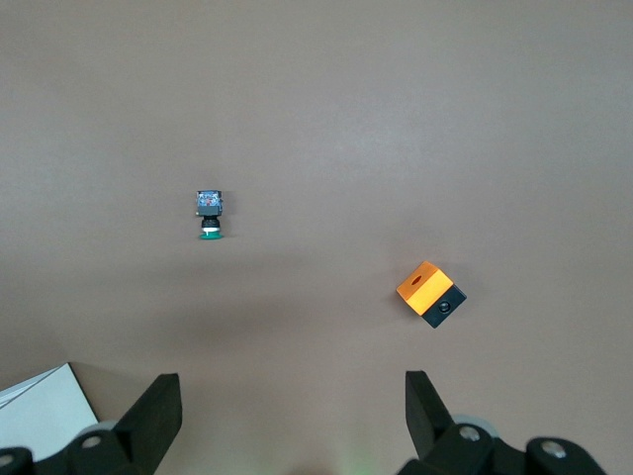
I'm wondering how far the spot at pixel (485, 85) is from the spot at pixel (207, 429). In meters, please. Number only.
0.763
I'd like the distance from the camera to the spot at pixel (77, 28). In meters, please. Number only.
0.599
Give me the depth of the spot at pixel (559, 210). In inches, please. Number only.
25.3
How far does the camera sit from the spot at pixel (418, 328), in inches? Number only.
26.3
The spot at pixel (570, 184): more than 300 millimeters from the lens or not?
Yes.
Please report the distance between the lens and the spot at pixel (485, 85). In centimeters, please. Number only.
61.5
